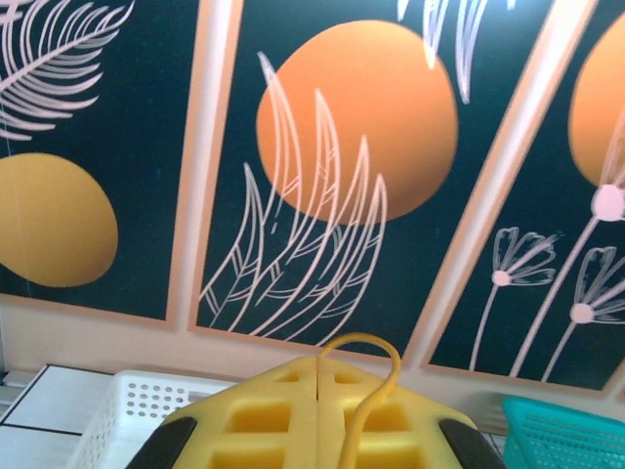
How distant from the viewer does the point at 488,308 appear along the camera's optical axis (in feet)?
1.80

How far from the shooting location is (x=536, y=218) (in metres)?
0.49

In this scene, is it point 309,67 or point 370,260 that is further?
point 370,260

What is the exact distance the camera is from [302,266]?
1.666ft

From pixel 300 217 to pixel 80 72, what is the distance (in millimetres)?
284

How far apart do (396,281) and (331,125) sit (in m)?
0.23

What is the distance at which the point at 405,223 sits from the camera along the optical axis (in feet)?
1.60

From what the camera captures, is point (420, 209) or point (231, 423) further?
point (420, 209)

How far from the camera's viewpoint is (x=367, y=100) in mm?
425

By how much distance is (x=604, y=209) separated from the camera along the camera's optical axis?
491mm

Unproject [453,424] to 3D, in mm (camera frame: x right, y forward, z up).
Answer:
(23, 63, -31)

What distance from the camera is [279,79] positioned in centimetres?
41.2

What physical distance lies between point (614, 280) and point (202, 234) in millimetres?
569

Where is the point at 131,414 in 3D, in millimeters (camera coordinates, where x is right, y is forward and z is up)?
(-233, 496, -231)

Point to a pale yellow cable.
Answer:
(395, 363)

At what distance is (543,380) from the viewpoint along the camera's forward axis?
0.61 meters

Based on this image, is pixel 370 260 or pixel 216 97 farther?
pixel 370 260

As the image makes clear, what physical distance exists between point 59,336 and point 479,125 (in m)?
0.62
